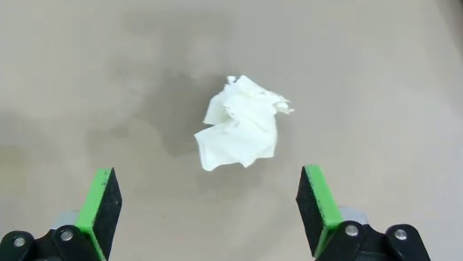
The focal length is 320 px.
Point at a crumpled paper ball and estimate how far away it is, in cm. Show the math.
Location: (242, 125)
Edges: (225, 164), (260, 86)
Size in pixels = sqrt((260 - 225)^2 + (164 - 86)^2) = 85 px
Actual size: about 5.7 cm
Depth = focal length * actual size / size in pixels = 320 * 5.7 / 85 = 21.5 cm
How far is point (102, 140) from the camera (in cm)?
22.8
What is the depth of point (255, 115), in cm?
20.6
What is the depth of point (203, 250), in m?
0.24
